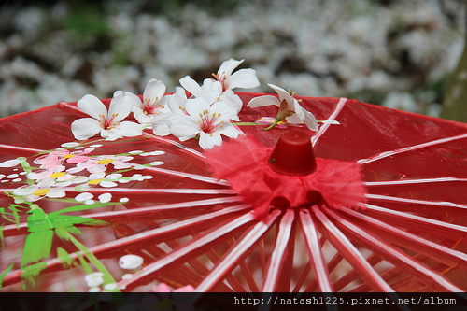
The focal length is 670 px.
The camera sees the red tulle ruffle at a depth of 15.0in.
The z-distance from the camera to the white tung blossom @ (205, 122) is 17.7in.
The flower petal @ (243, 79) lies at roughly 19.7in from the camera.
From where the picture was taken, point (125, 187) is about 15.8in away.
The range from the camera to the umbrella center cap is 15.0in.
